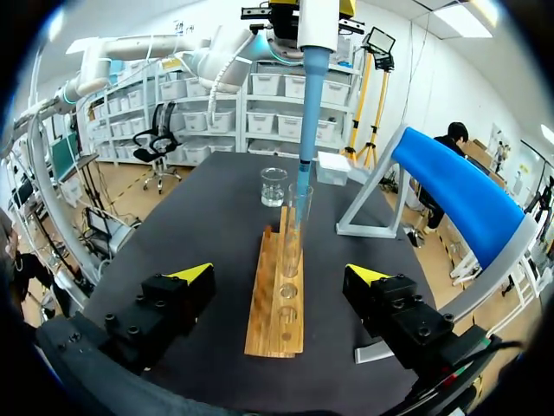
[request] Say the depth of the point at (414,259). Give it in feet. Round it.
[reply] Roughly 1 ft
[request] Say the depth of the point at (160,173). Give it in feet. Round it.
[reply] Roughly 6 ft
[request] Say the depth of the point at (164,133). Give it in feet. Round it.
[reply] Roughly 5 ft
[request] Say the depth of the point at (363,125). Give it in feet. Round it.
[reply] Roughly 7 ft
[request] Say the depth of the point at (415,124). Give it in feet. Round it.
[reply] Roughly 6 ft
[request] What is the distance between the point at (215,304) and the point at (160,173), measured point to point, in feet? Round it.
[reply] Roughly 7 ft
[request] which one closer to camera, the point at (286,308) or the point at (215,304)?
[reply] The point at (286,308)
